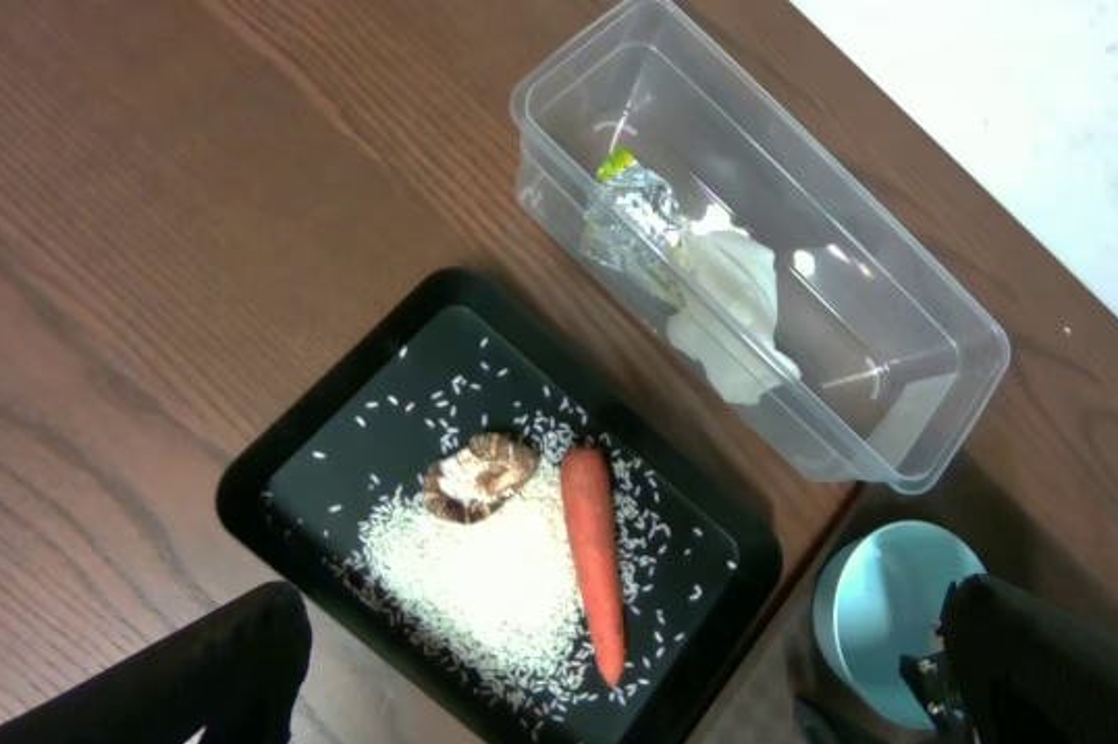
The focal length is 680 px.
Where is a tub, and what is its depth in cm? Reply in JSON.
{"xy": [873, 354], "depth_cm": 49.6}
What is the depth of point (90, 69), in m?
0.396
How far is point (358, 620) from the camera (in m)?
0.364
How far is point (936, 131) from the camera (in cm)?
56.5
